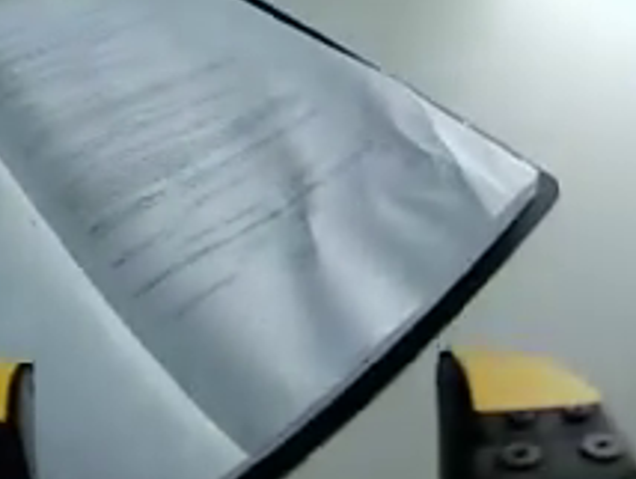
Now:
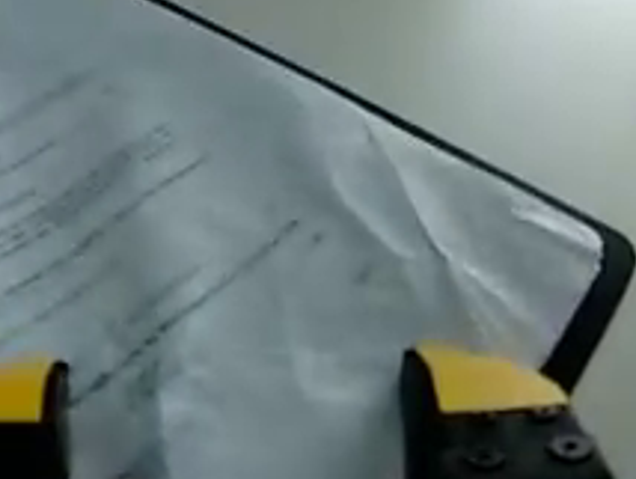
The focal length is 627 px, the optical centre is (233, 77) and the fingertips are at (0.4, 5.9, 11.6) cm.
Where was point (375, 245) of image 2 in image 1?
[421, 152]
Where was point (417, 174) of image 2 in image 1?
[441, 125]
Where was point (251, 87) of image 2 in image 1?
[344, 70]
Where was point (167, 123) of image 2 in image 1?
[296, 85]
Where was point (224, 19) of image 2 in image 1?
[318, 25]
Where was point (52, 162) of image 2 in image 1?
[226, 102]
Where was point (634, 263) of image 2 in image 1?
[560, 193]
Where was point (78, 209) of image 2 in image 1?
[251, 128]
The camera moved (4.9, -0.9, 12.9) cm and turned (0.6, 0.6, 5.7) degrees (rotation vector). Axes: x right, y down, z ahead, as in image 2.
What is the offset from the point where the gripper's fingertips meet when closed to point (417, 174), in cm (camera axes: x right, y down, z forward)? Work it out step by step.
Match in image 1: (441, 125)
Lens distortion: small
Without the rotation = (441, 125) rotated by (-0.6, -0.6, -5.7) degrees = (438, 111)
Shift in y = 111 − 174 = -63 px
Pixels from centre = 111 − 77 = 34 px
Depth = (focal length × move down − pixels from centre × move ahead) ÷ shift = (627 × (-0.9) − 34 × 12.9) ÷ (-63) = (-564.3 − 438.6) ÷ (-63) = -1002.9 ÷ (-63) = 15.9 cm
Right of the camera ≈ 4.9 cm
Down from the camera ≈ 2.5 cm
Offset = (right, down, depth) − fingertips = (4.9, 2.5, 15.9) − (0.4, 5.9, 11.6) = (4.5, -3.4, 4.3) cm
Between the fingers? no
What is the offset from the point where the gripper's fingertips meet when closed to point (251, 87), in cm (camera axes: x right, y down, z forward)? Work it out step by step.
Match in image 1: (344, 70)
Lens distortion: small
Without the rotation = (344, 70) rotated by (-0.6, -0.6, -5.7) degrees = (336, 66)
Shift in x = 336 − 251 = 85 px
Pixels from centre = 336 − 233 = 103 px
Depth = (focal length × move right − pixels from centre × move ahead) ÷ shift = (627 × 4.9 − 103 × 12.9) ÷ 85 = (3072.3 − 1328.7) ÷ 85 = 1743.6 ÷ 85 = 20.5 cm
Right of the camera = (x − centre x) × depth ÷ focal length = (251 − 233) × 20.5 ÷ 627 = 0.6 cm
Down from the camera = (y − centre y) × depth ÷ focal length = (87 − 77) × 20.5 ÷ 627 = 0.3 cm
Offset = (right, down, depth) − fingertips = (0.6, 0.3, 20.5) − (0.4, 5.9, 11.6) = (0.2, -5.6, 8.9) cm
Between the fingers? no
